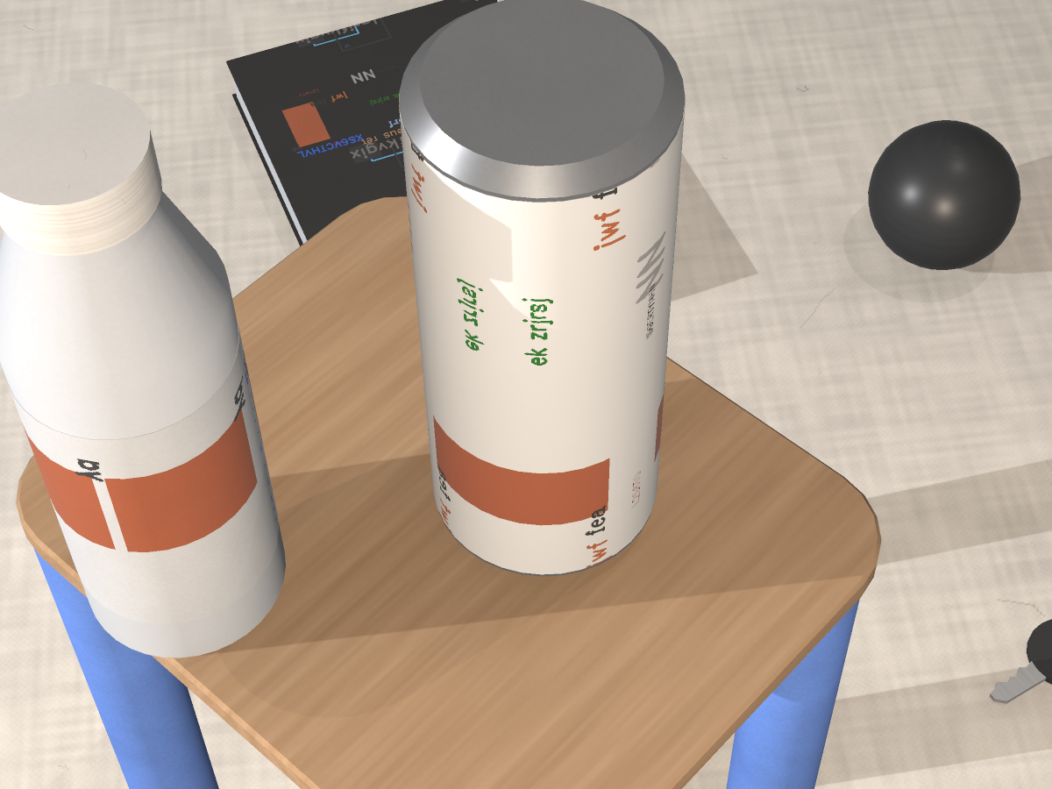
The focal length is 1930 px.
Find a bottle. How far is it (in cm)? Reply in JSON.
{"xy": [131, 378], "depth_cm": 35.6}
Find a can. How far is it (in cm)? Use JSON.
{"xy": [543, 273], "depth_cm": 35.8}
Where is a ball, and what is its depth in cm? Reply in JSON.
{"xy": [944, 195], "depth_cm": 72.4}
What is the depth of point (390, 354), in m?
0.487
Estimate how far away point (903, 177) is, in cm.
73.2
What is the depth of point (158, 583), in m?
0.409
